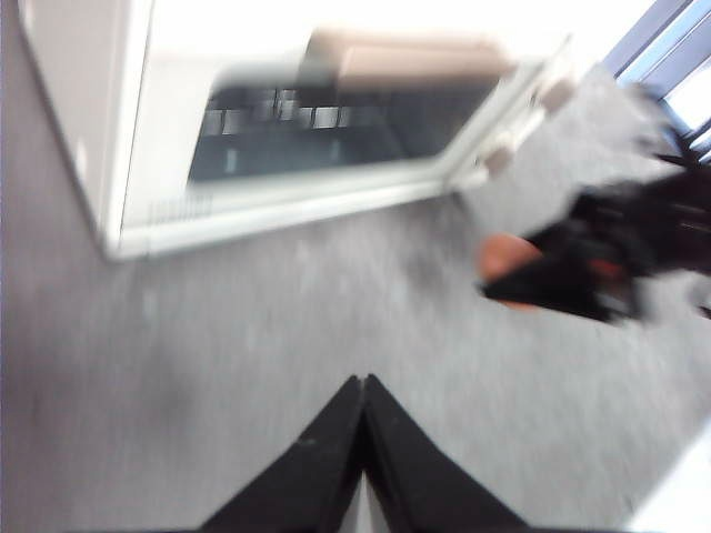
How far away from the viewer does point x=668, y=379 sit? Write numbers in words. fifty-three centimetres
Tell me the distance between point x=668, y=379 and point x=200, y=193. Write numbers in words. fifty centimetres
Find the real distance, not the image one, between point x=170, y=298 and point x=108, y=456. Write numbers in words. eleven centimetres
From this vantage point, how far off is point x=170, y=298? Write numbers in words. thirty-four centimetres
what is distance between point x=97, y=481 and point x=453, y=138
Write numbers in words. thirty-five centimetres
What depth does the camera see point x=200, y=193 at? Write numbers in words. thirty-one centimetres
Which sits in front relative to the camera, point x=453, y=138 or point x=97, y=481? point x=97, y=481
